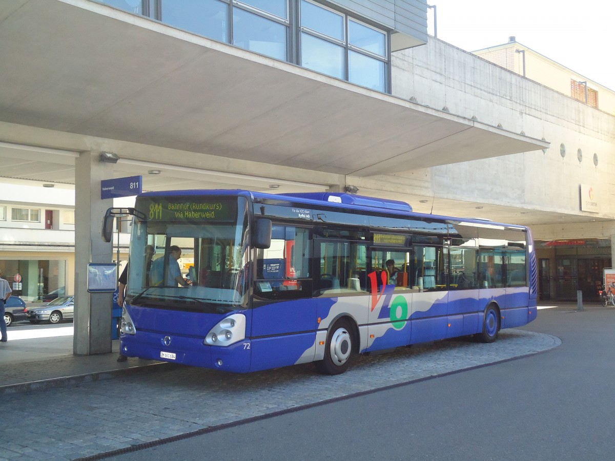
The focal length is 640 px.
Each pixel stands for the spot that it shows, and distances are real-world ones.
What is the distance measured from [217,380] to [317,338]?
169cm

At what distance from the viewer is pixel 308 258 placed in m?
9.92

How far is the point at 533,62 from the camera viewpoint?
109 feet

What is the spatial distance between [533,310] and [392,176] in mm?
5822

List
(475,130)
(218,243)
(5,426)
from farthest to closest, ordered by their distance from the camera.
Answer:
(475,130) > (218,243) > (5,426)

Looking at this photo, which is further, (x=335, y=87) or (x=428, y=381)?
(x=335, y=87)

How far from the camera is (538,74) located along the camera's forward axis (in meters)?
33.4

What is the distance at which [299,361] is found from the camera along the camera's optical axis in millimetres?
9633

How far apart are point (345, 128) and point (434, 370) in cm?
589

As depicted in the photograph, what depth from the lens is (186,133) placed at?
508 inches

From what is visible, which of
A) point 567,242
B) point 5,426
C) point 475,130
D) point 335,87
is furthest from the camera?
point 567,242

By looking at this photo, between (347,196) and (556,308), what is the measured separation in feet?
76.8

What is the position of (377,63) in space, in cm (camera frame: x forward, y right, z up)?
(1518, 167, 398)

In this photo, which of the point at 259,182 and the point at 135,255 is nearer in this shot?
the point at 135,255

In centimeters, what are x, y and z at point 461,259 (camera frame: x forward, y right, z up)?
(1396, 338, -65)

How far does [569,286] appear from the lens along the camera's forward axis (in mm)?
43094

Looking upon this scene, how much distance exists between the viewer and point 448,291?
13.4 m

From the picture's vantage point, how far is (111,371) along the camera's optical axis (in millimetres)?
10148

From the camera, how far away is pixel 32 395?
29.0ft

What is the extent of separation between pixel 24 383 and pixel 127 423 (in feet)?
9.13

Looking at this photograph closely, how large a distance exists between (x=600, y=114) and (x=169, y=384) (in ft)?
98.4

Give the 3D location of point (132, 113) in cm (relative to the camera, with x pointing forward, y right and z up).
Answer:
(1141, -314, 210)
